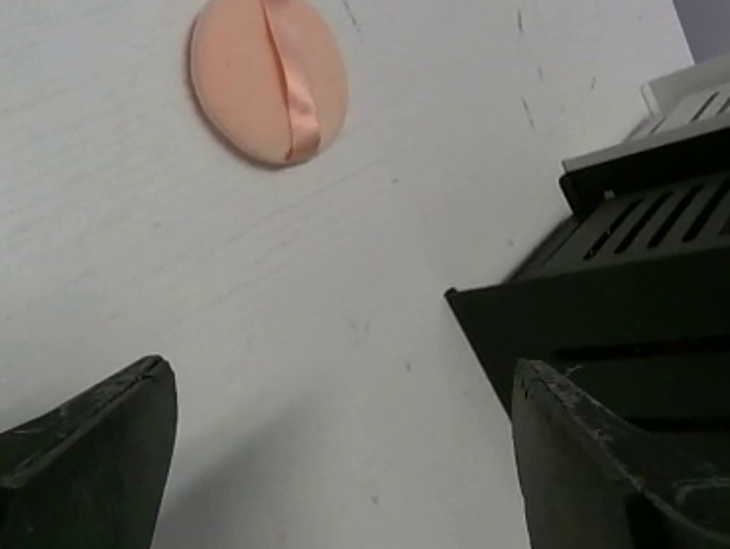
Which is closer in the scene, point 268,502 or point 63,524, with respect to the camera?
point 63,524

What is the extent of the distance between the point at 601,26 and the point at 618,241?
177 mm

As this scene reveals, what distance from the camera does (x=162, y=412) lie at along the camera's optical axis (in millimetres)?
141

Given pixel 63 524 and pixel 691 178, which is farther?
pixel 691 178

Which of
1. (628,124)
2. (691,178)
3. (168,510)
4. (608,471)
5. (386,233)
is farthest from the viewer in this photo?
(628,124)

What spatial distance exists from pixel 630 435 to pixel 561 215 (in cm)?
26.6

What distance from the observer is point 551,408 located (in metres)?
0.12

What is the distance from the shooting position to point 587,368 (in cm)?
27.2

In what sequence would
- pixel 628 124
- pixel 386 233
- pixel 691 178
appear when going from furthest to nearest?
pixel 628 124
pixel 691 178
pixel 386 233

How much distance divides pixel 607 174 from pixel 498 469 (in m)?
0.14

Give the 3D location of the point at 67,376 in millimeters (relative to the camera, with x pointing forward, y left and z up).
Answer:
(199, 77, -26)

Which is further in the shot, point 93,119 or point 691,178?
point 691,178

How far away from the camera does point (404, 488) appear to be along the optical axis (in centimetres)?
26.9

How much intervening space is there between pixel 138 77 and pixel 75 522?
0.509 feet

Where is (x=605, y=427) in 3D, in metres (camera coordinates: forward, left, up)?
(0.104, -0.033, -0.021)

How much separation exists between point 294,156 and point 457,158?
91 mm

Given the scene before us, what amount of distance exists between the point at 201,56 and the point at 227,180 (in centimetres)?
3.7

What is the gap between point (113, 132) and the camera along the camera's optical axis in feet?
0.71

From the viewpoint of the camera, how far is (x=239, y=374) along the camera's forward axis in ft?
0.76

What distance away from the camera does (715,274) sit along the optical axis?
0.22 m

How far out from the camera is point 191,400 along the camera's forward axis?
0.22 m

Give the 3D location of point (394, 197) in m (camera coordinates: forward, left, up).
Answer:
(0.286, -0.011, 0.028)

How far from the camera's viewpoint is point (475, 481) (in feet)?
0.96
